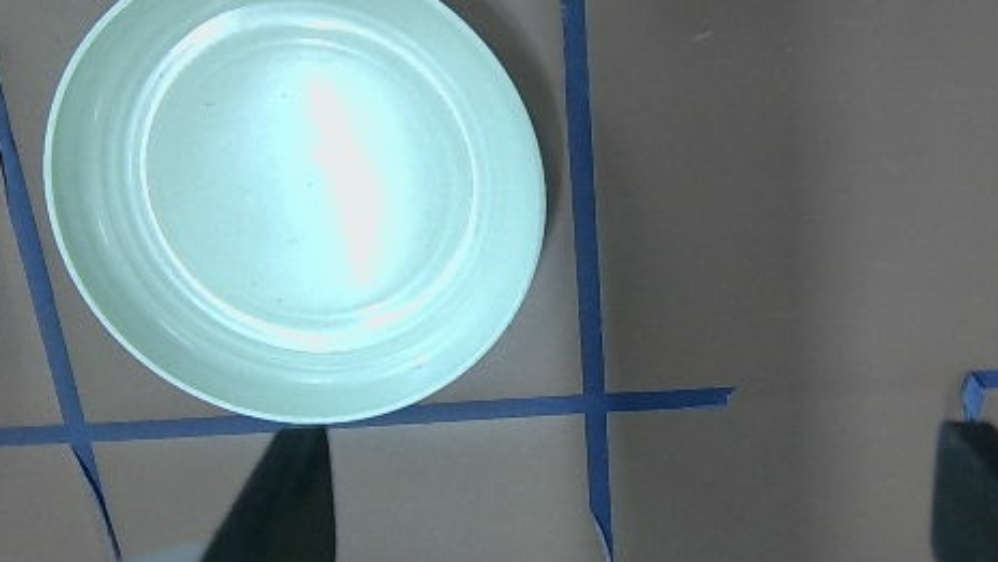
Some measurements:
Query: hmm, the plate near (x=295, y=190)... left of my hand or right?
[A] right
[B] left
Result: B
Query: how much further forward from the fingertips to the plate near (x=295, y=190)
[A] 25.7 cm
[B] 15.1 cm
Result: A
